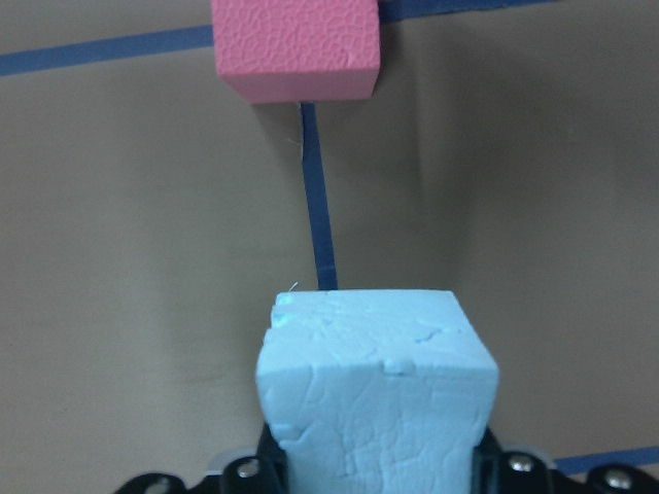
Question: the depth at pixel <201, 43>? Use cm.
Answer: About 22.7cm.

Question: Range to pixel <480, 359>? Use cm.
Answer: About 11.4cm.

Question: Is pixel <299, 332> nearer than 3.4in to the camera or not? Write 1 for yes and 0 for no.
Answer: 0

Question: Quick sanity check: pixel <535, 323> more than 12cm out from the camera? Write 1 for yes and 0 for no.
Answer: 1

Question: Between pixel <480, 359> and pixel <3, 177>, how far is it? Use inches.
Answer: About 9.5in.

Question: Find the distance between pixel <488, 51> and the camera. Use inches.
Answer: About 8.9in.

